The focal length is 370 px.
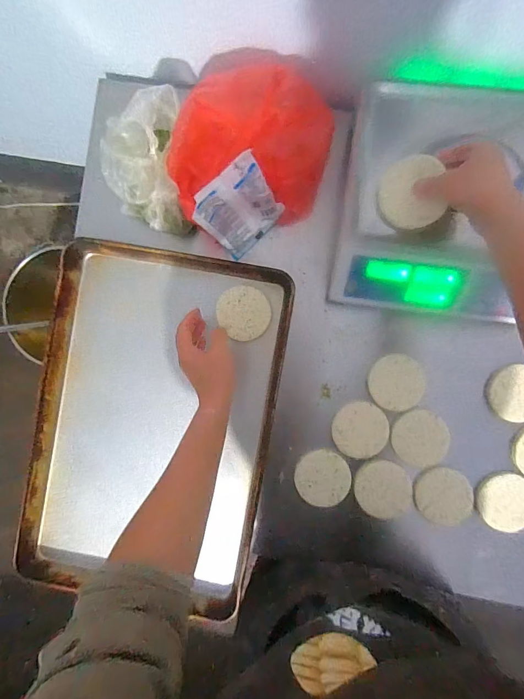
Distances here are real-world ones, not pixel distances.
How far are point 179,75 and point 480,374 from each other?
0.756m

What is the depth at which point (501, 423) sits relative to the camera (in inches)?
25.30

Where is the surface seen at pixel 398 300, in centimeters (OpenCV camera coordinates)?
(22.7, -8.2, 61.5)

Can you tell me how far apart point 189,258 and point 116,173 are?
0.533 ft

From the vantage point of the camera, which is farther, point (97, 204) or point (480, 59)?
point (97, 204)

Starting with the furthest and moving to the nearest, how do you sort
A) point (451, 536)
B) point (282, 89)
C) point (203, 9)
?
point (451, 536), point (203, 9), point (282, 89)

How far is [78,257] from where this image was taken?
2.138 ft

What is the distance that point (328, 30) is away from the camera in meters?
0.530

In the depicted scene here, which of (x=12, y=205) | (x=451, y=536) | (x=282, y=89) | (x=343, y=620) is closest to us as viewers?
(x=343, y=620)

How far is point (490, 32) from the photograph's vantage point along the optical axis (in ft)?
1.601

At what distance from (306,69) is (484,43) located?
0.245 m

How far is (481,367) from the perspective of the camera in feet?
2.100

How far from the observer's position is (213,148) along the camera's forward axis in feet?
1.802

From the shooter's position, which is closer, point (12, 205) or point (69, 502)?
point (69, 502)

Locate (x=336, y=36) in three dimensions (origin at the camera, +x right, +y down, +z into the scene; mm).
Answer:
(107, -455, 535)

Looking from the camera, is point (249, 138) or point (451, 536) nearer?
point (249, 138)

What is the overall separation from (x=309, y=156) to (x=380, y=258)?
193 mm

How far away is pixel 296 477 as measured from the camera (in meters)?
0.649

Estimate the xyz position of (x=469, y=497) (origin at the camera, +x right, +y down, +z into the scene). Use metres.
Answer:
(0.361, 0.258, 0.641)

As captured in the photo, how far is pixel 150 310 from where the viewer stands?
70.7 centimetres

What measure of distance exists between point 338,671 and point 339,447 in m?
0.345

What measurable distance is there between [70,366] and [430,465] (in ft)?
2.186

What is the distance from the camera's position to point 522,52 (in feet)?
1.641
